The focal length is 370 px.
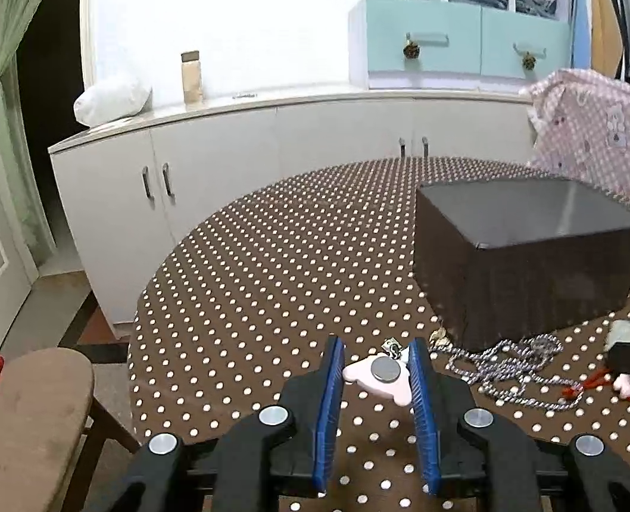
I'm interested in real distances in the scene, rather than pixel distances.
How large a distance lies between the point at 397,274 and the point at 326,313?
0.066 meters

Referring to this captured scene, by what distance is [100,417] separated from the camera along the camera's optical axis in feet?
1.935

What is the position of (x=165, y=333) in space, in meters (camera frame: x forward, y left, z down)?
(0.226, 0.101, 0.050)

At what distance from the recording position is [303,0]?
3.757 ft

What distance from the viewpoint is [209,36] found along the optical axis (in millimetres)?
1197

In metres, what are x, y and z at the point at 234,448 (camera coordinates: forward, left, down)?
(0.068, 0.018, 0.039)

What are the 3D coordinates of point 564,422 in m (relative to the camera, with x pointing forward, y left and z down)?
(0.132, -0.115, 0.081)

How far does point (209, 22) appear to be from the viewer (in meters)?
1.171

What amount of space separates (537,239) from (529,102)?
1.050 m

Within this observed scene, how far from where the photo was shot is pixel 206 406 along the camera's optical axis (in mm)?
173

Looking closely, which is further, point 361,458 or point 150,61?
point 150,61

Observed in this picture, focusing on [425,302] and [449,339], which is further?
[425,302]

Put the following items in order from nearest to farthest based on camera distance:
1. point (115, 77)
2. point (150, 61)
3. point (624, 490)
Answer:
point (624, 490)
point (115, 77)
point (150, 61)

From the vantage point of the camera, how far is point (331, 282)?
260mm

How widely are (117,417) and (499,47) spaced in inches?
66.08

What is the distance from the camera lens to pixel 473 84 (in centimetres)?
99.1

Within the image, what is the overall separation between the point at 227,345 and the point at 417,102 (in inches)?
36.38

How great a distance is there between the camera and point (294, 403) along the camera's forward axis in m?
0.086

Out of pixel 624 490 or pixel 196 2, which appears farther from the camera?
pixel 196 2

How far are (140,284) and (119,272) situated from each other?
0.089m

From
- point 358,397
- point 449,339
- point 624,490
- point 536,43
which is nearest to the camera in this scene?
point 624,490

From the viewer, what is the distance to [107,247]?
3.581ft

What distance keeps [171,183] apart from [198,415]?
0.959 m
